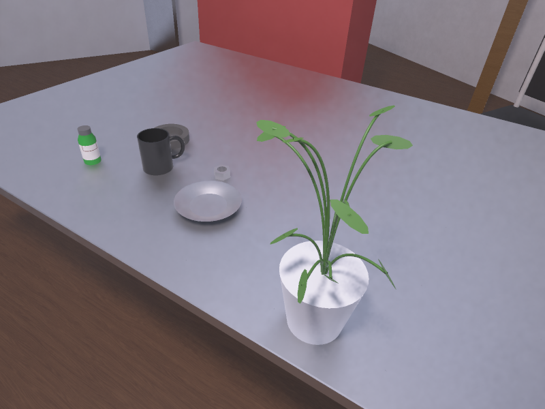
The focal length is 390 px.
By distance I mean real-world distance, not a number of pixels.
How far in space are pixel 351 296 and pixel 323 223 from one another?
11.4cm

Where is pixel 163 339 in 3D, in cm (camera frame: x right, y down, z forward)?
(-40.1, 50.0, 143.7)

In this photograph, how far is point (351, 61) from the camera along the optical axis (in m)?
1.94

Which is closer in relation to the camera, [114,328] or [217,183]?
[217,183]

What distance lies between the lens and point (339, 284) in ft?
1.88

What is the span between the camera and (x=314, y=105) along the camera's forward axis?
4.507ft

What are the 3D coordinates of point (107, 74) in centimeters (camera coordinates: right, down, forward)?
(-63.9, -50.2, 150.4)

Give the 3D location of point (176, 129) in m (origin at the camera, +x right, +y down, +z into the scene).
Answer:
(-0.283, -0.221, 1.150)

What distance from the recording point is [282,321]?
0.66 m

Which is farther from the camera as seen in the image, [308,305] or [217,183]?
[217,183]

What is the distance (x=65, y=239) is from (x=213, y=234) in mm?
1308

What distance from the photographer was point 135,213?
34.05 inches

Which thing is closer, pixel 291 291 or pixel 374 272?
pixel 291 291

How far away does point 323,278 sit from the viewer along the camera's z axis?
582 mm

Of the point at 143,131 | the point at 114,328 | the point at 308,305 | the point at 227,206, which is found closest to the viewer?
the point at 308,305

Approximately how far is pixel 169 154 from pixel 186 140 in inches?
5.47

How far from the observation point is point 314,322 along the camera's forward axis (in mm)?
575

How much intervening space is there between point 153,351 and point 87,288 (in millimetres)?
432

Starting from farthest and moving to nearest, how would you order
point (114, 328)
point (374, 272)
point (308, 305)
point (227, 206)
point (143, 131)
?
point (114, 328) → point (143, 131) → point (227, 206) → point (374, 272) → point (308, 305)

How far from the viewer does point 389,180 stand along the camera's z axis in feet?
3.35

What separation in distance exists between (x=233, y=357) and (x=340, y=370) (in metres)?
0.88

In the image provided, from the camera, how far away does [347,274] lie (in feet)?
1.94

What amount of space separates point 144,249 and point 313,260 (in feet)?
1.19
